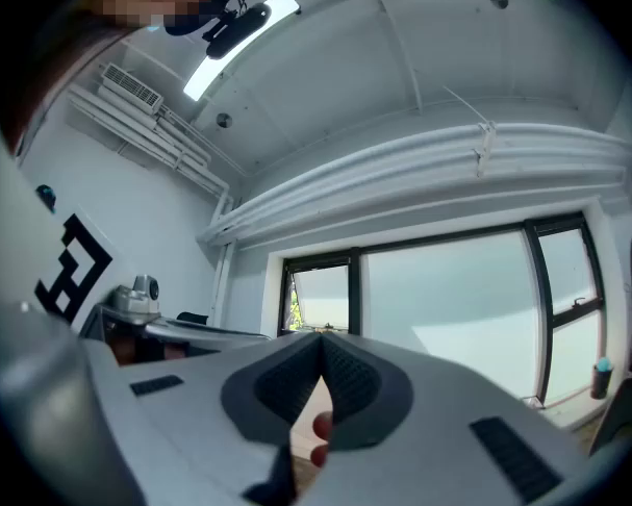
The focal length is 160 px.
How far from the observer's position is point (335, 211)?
1.390m

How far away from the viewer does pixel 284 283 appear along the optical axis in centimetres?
187.1

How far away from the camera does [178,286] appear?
161.6 centimetres

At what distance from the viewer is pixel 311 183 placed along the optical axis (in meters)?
0.994

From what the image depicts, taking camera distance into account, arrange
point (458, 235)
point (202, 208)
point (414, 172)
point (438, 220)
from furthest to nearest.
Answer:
point (202, 208) → point (458, 235) → point (438, 220) → point (414, 172)

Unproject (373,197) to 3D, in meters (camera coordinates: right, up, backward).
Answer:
(0.433, 0.424, -1.108)

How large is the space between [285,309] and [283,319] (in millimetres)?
112

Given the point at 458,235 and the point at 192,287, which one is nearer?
the point at 458,235

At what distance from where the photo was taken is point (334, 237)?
1371 mm

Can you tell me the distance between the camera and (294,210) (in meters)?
1.292

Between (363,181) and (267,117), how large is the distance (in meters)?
1.626

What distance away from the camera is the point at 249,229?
1617mm

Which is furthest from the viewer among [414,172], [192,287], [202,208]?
[202,208]

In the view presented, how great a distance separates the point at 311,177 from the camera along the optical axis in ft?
3.173

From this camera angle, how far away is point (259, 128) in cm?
168.9

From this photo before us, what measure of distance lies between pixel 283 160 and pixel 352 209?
152.7cm

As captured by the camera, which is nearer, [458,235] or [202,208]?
[458,235]

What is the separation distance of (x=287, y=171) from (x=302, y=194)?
1.084m

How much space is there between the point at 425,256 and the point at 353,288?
2.323ft

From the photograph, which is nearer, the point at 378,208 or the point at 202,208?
the point at 378,208

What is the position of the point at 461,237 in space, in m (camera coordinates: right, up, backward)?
(1.224, 0.128, -1.021)

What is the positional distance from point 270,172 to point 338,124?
1.226 m

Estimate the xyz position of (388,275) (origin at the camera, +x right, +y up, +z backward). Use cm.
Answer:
(66.7, -20.6, -134.4)
